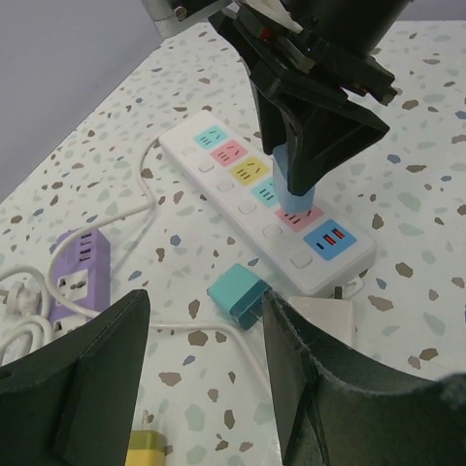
Q1. Pick the blue plug at (237, 291) as your reference: is the white power strip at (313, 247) to the left or to the right in the frame?
A1. Right.

Q2. Looking at this photo, which direction (right or left) should the gripper shift to line up with the yellow plug at (147, 444)?
A2. Left.

Q3. I need the image direction: is the yellow plug at (147, 444) up or down from the blue plug at (237, 291) in this shot?
A3. Down.

